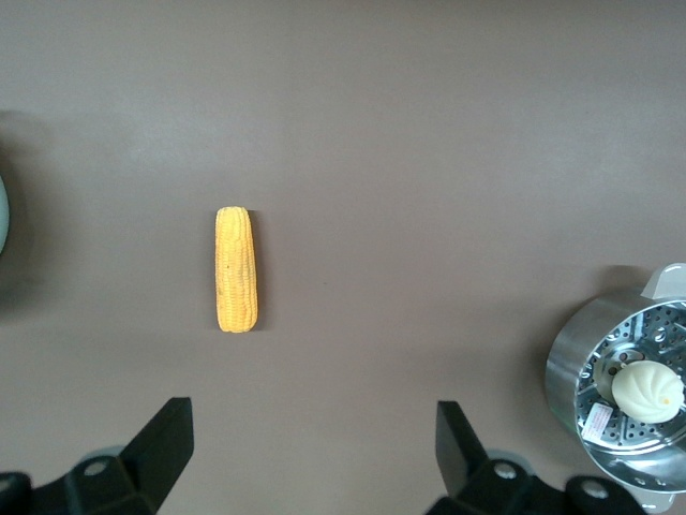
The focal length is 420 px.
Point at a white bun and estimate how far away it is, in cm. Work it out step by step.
Position in the image: (644, 387)
Opposite edges: (631, 416), (665, 365)
Apparent span = sqrt((665 - 631)^2 + (416 - 365)^2) = 61 px
Actual span: about 7.8 cm
Distance from the camera = focal length * actual span / apparent span = 420 * 7.8 / 61 = 53.7 cm
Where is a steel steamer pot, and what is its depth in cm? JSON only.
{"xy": [567, 376], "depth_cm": 50.0}
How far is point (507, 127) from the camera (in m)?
0.517
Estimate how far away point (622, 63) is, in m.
0.507
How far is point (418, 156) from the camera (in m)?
0.522
